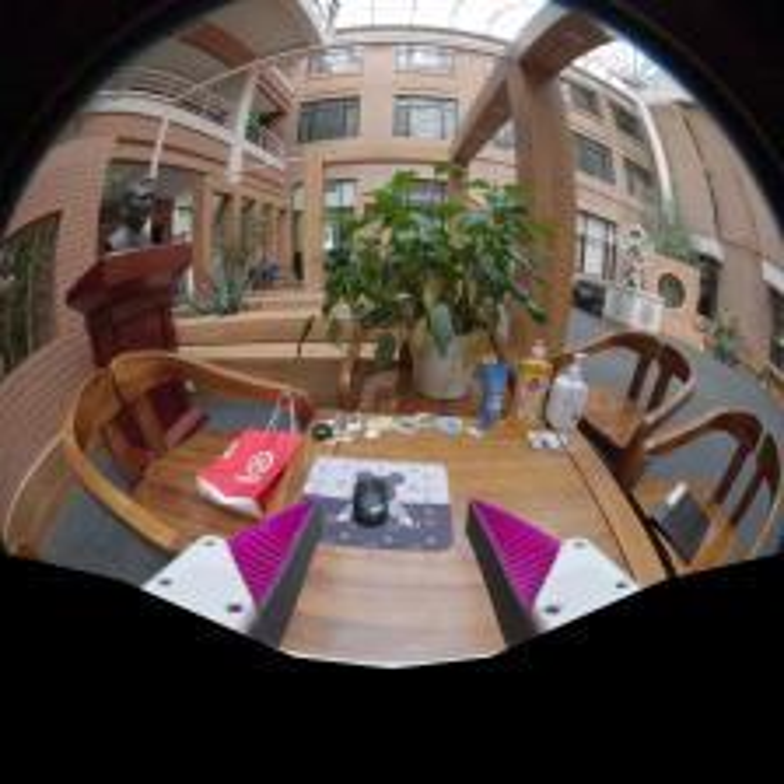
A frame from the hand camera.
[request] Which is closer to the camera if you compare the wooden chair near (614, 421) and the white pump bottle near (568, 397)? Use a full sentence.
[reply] Measured from the camera, the closer of the wooden chair near (614, 421) and the white pump bottle near (568, 397) is the white pump bottle.
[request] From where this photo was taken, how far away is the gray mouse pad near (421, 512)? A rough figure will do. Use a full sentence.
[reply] The range from the camera to the gray mouse pad near (421, 512) is 47 cm.
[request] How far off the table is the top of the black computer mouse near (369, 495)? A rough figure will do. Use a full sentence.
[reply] Measured up from the table, the highest point of the black computer mouse near (369, 495) is at 4 cm.
